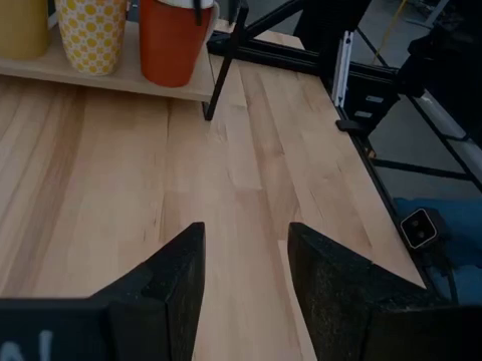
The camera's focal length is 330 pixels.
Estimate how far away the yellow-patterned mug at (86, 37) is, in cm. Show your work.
True span ≈ 7.4 cm
Endpoints: (62, 37), (123, 37)
Span in pixels = 123 - 62 = 61 px
Depth = focal length · true span / span in pixels = 330 · 7.4 / 61 = 40.0 cm
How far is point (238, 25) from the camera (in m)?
0.412
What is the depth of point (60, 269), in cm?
31.0
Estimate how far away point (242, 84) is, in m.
0.622
